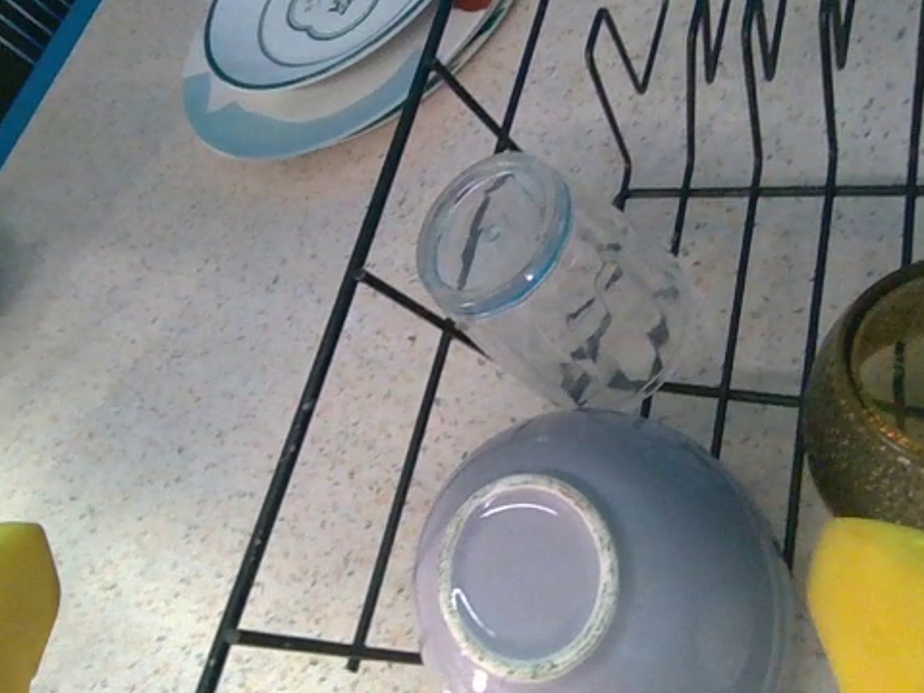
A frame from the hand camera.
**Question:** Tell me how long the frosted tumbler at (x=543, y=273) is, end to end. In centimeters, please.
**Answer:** 10.2 centimeters

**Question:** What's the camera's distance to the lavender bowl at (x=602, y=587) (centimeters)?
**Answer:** 18.4 centimeters

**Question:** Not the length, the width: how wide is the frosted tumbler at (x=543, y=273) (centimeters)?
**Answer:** 6.3 centimeters

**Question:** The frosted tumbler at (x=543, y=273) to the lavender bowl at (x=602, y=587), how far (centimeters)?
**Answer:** 8.6 centimeters

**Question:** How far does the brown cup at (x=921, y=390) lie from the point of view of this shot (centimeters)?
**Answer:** 23.7 centimeters

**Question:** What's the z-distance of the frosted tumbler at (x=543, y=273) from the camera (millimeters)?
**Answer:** 220 millimeters

